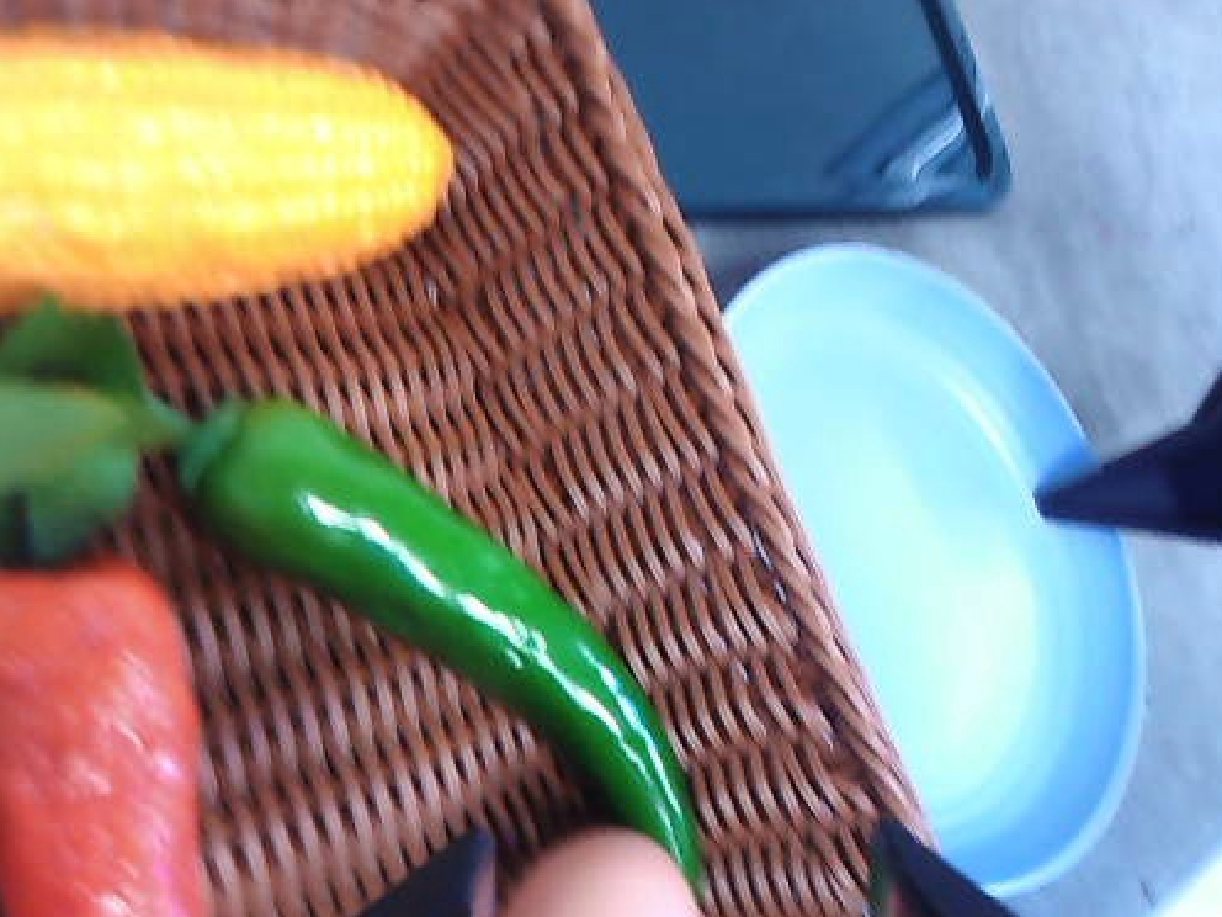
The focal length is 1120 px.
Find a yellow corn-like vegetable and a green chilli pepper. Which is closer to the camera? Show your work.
Yellow corn-like vegetable: at (99, 168), depth ≈ 18.5 cm
Green chilli pepper: at (316, 506), depth ≈ 20.8 cm
Compare the depths: 18.5 < 20.8
Closer: yellow corn-like vegetable
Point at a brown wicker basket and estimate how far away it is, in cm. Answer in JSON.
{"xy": [535, 358], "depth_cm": 26.9}
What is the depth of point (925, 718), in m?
0.359
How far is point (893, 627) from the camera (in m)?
0.359
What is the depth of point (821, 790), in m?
0.257
